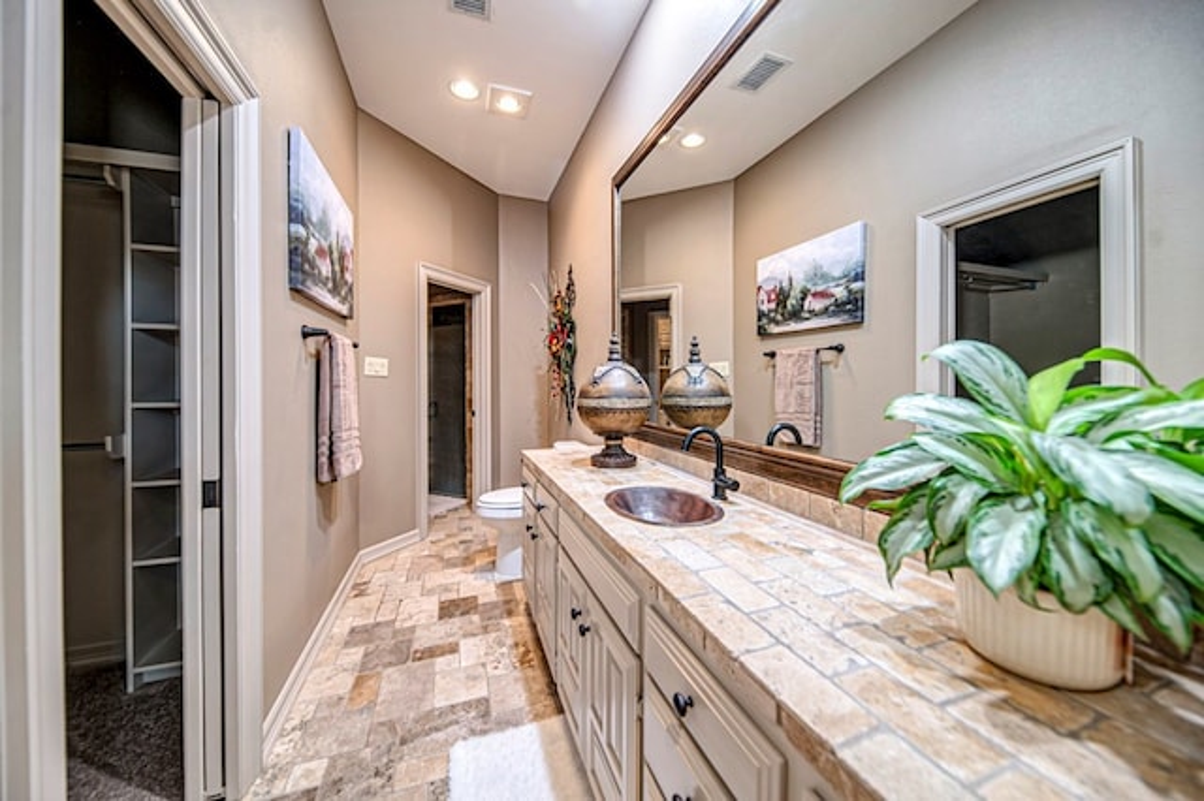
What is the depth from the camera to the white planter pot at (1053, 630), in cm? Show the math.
Edges: (955, 609), (1132, 667)
Actual span across the view ≈ 21.3 cm
Span in pixels = √((1132 - 955)² + (667 - 609)²) = 186 px
Focal length ≈ 430 px
Distance from the camera = focal length × actual span / span in pixels = 430 × 21.3 / 186 = 49.2 cm
